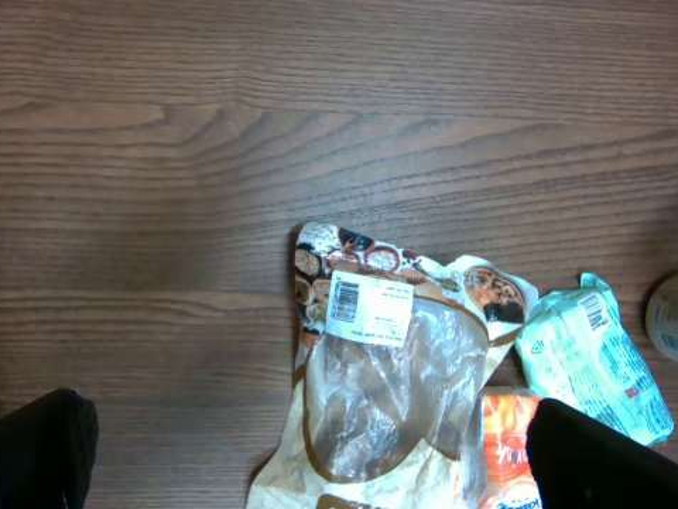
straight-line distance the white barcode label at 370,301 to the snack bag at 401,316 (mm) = 20
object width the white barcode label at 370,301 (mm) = 48
